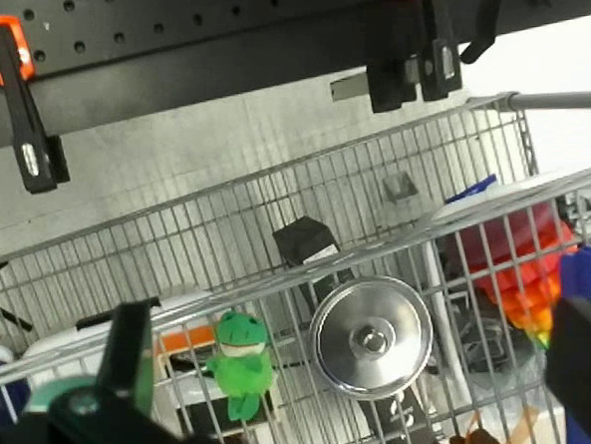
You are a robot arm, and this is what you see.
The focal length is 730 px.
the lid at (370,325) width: 10 cm.
